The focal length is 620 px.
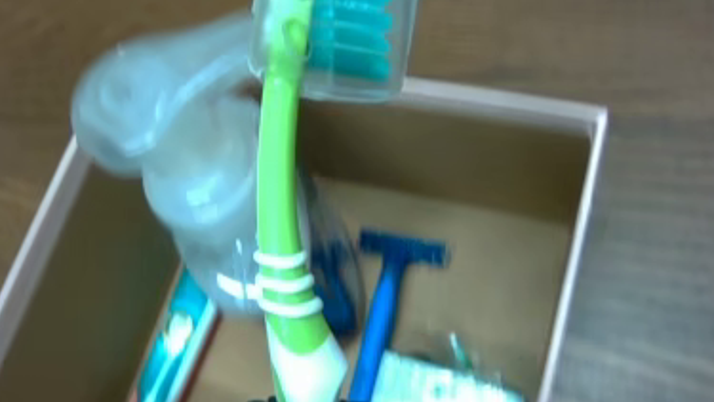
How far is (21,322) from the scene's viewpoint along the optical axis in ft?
0.724

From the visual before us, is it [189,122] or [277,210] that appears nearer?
[277,210]

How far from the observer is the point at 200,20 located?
0.383 metres

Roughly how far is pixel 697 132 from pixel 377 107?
0.156 meters

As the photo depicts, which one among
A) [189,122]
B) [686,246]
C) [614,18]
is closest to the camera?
[189,122]

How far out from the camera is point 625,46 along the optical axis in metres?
0.313

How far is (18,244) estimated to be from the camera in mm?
348

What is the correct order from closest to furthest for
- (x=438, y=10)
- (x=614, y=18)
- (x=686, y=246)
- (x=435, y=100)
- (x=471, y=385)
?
(x=435, y=100) < (x=471, y=385) < (x=686, y=246) < (x=614, y=18) < (x=438, y=10)

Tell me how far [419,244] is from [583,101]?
10.6cm

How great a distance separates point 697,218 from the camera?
27.5cm

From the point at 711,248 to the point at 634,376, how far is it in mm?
63

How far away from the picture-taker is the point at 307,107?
0.810 ft

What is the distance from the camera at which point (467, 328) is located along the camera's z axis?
27.6 cm

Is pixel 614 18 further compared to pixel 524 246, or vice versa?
pixel 614 18

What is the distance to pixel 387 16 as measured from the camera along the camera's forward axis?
0.087 m

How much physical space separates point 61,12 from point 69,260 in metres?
0.252

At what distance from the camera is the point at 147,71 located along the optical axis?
0.150 meters

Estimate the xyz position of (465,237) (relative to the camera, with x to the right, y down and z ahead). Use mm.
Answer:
(50, 17, 292)

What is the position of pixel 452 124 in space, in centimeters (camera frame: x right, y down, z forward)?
(3.3, -2.7, 22.5)

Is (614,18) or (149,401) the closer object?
(149,401)

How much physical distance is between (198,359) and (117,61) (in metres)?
0.182

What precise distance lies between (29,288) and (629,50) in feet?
0.950

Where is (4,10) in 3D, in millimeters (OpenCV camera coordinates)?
(-257, -139, 430)
